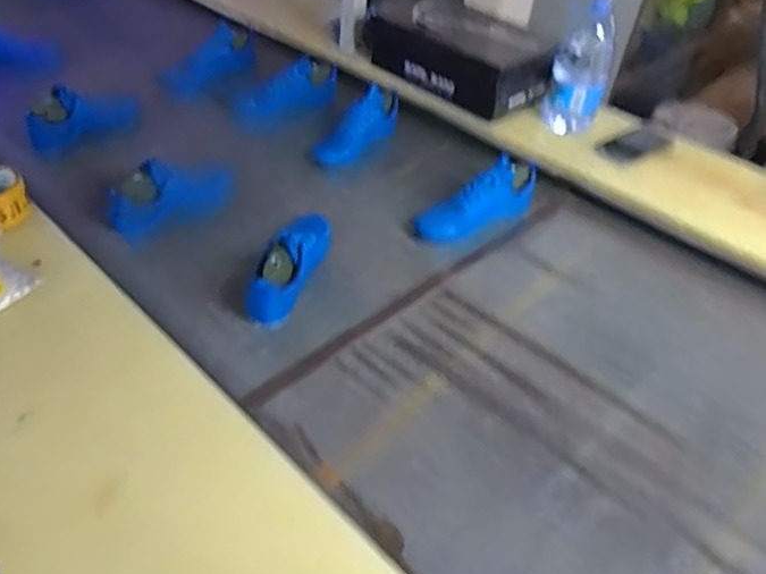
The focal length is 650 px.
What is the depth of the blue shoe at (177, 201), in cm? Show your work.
Edge pixels: (107, 218), (227, 170)
Real size parallel to the image plane ~ 20.4 cm
Size in pixels = sqrt((227 - 107)**2 + (218 - 170)**2) = 129 px
Distance from the camera = focal length * real size / size in pixels = 650 * 20.4 / 129 = 102.8 cm
